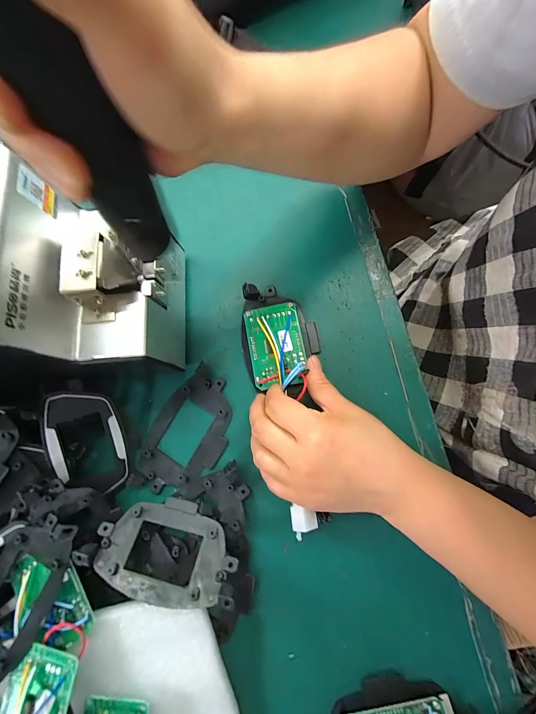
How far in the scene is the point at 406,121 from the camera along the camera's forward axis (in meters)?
0.200

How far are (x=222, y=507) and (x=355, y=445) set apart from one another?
0.134 meters

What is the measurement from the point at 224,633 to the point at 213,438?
153 mm

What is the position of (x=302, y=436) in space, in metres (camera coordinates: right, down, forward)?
(0.023, 0.054, 0.203)

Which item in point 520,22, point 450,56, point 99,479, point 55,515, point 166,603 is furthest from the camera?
point 99,479

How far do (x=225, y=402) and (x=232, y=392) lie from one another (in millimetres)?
11

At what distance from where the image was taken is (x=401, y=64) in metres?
0.187

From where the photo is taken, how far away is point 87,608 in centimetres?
22.9

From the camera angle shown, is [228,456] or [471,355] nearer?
[228,456]

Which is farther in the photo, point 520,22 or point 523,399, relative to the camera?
point 523,399

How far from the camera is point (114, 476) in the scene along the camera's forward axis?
0.273 metres

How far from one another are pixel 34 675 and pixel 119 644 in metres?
0.055

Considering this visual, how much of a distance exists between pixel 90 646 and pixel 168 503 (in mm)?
111

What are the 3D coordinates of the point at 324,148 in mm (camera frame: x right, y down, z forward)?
(34, -127, 180)

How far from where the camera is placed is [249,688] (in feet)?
0.760

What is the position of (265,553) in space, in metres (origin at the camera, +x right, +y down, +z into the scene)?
(-0.002, 0.166, 0.251)

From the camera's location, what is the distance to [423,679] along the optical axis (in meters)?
0.224

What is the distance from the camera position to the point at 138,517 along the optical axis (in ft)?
0.827

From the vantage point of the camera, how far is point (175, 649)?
0.223m

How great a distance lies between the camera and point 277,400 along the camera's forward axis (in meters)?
0.223

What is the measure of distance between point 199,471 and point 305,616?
0.144m

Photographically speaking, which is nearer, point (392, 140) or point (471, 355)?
point (392, 140)

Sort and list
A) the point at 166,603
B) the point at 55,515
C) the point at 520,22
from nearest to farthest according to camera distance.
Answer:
the point at 520,22 < the point at 166,603 < the point at 55,515
